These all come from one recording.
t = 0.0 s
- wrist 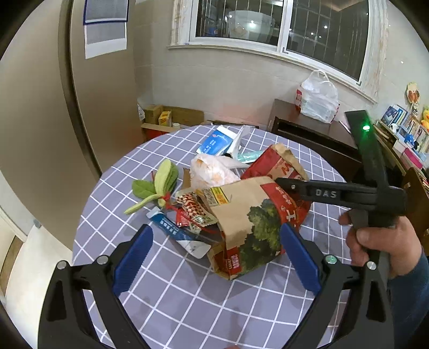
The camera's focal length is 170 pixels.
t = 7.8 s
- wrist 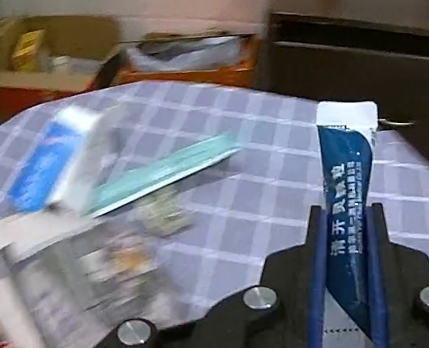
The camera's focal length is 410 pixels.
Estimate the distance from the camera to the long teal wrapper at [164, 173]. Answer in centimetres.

32.8 centimeters.

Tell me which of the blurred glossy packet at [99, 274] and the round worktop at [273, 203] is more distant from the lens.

The round worktop.

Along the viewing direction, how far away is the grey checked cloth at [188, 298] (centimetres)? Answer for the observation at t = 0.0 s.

14.9 centimeters.

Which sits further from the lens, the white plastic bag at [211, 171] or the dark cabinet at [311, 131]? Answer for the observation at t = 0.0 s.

The dark cabinet.

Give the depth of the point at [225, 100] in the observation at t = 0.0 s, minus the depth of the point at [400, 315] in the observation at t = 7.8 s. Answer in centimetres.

105.2 centimeters.

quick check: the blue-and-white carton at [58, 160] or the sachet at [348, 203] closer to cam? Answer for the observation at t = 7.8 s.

The sachet.

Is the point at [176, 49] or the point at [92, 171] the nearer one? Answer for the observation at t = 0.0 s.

The point at [92, 171].

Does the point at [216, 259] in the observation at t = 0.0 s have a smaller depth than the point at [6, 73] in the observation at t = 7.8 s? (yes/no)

Yes.

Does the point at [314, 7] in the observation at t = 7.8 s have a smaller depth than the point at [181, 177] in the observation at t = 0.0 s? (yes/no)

No.

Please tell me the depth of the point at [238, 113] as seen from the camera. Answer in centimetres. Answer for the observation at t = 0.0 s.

116.2 centimeters.

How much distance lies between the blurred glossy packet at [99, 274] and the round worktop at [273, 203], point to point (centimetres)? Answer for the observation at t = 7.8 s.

14.3 centimeters.

